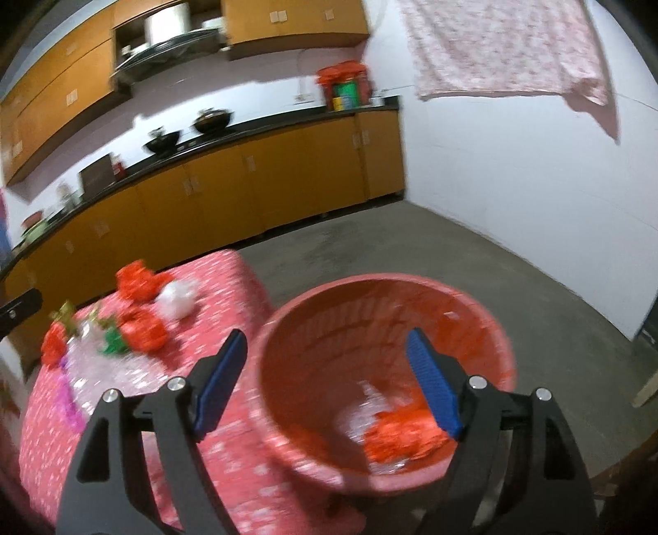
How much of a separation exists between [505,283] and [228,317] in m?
1.136

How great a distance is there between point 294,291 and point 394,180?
1230 millimetres

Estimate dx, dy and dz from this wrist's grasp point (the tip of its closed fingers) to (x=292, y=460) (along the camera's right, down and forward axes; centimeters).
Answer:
(-2.7, 10.7, 1.8)

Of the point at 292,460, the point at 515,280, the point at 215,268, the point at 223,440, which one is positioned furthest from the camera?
the point at 515,280

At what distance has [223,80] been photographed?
1.503 metres

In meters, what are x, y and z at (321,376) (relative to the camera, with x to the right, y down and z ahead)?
(-0.010, 0.169, 0.371)

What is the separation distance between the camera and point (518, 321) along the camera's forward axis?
2.490 feet

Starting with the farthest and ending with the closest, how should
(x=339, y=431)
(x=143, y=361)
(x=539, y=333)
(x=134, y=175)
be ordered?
(x=134, y=175), (x=539, y=333), (x=339, y=431), (x=143, y=361)

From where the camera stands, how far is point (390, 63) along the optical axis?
138.4cm

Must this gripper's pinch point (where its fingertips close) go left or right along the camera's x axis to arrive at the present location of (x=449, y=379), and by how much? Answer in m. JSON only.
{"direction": "right", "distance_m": 0.041}

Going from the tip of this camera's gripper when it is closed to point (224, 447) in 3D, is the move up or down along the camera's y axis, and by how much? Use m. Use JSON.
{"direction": "down", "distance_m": 0.120}

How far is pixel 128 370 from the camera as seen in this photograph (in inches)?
8.85

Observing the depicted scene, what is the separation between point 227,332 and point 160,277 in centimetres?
22.5

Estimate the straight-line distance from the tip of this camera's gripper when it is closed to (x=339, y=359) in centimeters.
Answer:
28.3

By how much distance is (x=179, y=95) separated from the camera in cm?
142.2

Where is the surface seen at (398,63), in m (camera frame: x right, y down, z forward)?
(0.505, -1.460, 1.314)

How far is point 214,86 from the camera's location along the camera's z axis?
1.503 m

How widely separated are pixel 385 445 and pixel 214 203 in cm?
160.7

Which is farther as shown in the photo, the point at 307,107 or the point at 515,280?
the point at 307,107

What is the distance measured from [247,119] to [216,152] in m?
0.650

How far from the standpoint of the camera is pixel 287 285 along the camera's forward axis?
4.114 feet

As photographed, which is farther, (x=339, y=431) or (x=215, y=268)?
(x=215, y=268)

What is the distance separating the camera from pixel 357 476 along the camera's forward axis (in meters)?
0.133

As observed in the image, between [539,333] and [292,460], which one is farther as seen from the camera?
[539,333]

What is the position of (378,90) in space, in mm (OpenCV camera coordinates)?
(420, -1457, 1671)

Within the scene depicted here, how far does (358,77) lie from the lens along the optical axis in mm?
1638

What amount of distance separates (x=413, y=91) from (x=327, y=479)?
190.7 cm
